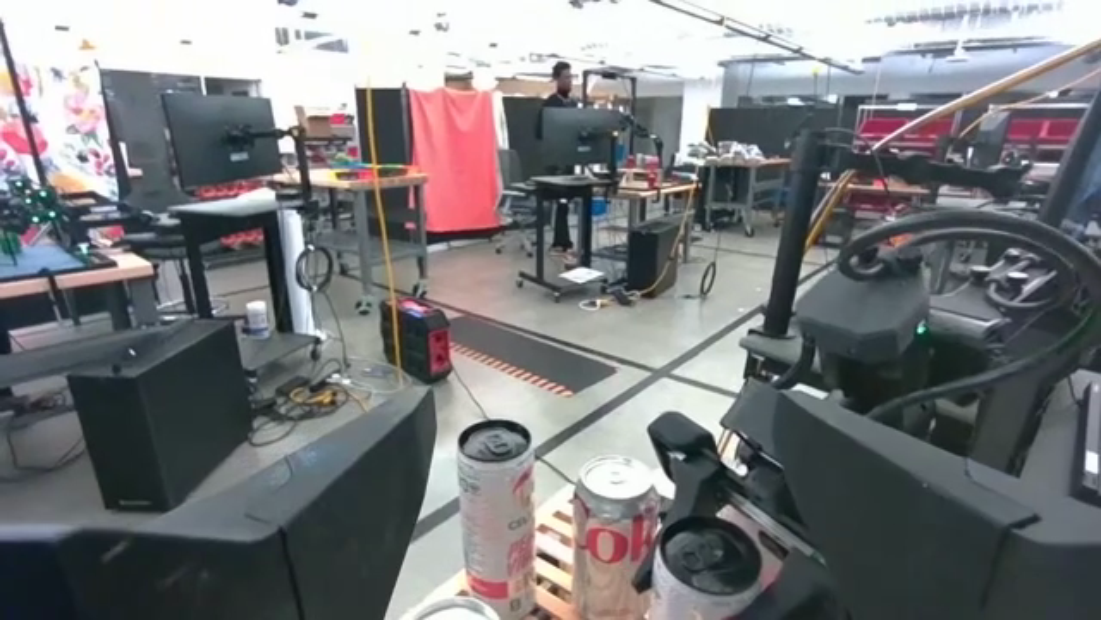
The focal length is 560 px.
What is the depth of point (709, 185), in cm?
609.6
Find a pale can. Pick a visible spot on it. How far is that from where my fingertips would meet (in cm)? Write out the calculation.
Where the fingertips would meet: at (606, 412), depth: about 11.0 cm
Pale can: at (709, 553), depth: about 30.7 cm
Ahead = object depth - fingertip depth = 30.7 - 11.0 = 19.7 cm
Right of the fingertips: about 7.5 cm
Down from the fingertips: about 11.3 cm
Distance = sqrt(ahead^2 + right^2 + down^2) = sqrt(19.7^2 + 7.5^2 + 11.3^2) = 23.9 cm
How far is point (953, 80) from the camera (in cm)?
578.7
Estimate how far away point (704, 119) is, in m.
6.13
